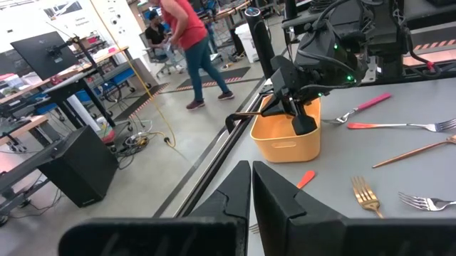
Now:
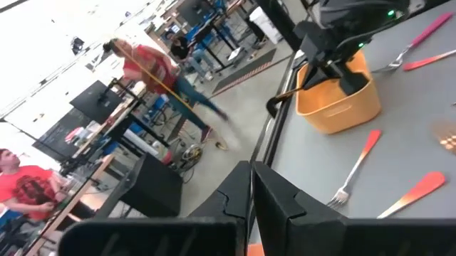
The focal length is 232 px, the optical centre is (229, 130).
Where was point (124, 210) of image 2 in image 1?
[38, 180]
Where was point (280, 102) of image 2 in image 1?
[239, 120]
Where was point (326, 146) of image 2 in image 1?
hidden
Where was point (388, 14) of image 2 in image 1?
[347, 78]
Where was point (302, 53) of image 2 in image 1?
[271, 82]
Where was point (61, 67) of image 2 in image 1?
[12, 1]
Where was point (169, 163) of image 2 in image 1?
[109, 144]
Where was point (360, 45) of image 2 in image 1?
[319, 94]
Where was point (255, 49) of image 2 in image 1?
[231, 60]
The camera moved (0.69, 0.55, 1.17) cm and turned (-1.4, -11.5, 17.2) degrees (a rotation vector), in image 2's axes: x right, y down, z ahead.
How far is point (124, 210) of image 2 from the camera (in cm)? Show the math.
In image 1: (38, 180)
Lens distortion: small
Without the rotation = (38, 180) rotated by (1.4, 11.5, -17.2) degrees = (125, 210)
Shift in x = 125 − 124 = 1 px, too small to triangulate
Depth by eye ≈ 288.1 cm
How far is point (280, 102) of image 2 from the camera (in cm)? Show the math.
In image 1: (239, 120)
Lens distortion: small
Without the rotation = (239, 120) rotated by (1.4, 11.5, -17.2) degrees = (282, 104)
Shift in x = 282 − 280 = 2 px, too small to triangulate
Depth by eye ≈ 68.0 cm
